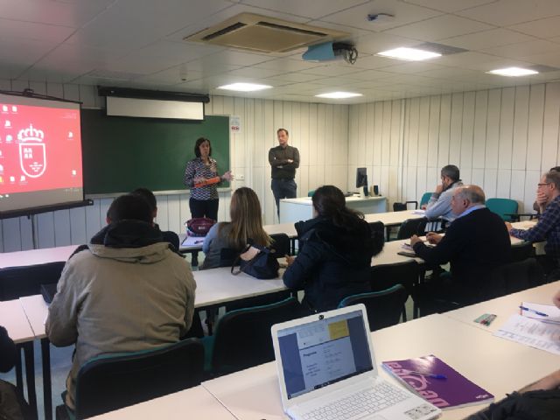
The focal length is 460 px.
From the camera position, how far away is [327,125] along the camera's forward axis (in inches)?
359

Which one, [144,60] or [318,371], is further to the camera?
[144,60]

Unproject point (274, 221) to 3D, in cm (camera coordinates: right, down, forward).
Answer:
(-11, 22, 853)

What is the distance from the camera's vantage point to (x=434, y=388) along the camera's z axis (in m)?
1.47

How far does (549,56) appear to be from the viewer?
461 centimetres

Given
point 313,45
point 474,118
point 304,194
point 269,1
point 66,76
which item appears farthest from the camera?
point 304,194

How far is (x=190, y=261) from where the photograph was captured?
19.9 ft

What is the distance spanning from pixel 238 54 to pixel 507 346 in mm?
3515

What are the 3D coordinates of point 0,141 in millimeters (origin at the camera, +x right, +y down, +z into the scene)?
(-2721, -668, 4449)

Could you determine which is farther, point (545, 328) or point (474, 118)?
point (474, 118)

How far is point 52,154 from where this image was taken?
512 centimetres

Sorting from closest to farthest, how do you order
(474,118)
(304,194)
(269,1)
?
(269,1), (474,118), (304,194)

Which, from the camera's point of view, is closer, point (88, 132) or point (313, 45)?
point (313, 45)

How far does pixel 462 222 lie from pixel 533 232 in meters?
1.19

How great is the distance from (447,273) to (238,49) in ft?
8.92

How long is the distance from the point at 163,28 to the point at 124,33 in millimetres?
363

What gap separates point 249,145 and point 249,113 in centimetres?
56

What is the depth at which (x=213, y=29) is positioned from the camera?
11.3 ft

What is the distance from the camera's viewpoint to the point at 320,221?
8.50ft

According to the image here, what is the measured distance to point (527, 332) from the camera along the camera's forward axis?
6.53 feet

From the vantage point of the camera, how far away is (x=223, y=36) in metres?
3.60

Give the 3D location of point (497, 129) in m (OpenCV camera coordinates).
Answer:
(3.34, -1.23, 7.03)

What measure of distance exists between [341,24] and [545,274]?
9.00 feet
